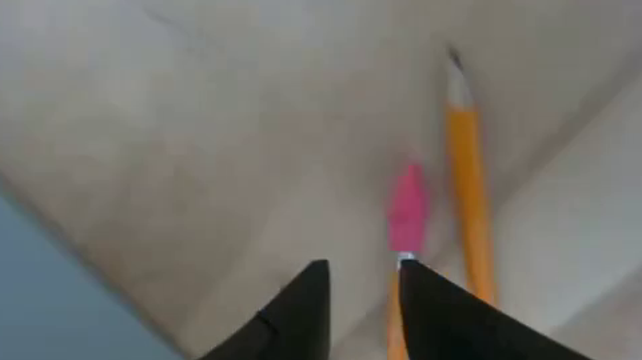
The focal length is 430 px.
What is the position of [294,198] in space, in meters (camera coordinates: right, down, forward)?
(-0.008, 0.005, 0.128)

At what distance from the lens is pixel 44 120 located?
13.2 cm

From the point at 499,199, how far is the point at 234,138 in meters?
0.077

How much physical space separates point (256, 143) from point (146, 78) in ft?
0.116

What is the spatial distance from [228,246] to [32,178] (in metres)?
0.068

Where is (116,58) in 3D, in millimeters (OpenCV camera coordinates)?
(-56, -34, 122)

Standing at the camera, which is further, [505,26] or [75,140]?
[75,140]

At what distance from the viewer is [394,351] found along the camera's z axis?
5.51 inches

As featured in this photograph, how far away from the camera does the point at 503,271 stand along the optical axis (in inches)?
4.97

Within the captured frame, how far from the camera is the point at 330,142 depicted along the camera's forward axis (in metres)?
0.121

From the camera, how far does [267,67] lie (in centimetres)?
11.6

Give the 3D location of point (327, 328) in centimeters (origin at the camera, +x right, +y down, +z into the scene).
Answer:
(0.1, 3.1, 8.8)

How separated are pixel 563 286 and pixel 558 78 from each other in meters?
0.061

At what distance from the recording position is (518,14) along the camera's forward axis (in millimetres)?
102

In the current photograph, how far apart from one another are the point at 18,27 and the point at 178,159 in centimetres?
5.6

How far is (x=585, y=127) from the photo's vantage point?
0.357 feet

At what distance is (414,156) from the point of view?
118mm

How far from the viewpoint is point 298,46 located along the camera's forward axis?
0.371 feet

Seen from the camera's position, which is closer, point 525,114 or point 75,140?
point 525,114

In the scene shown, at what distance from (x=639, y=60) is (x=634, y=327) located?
0.079 meters
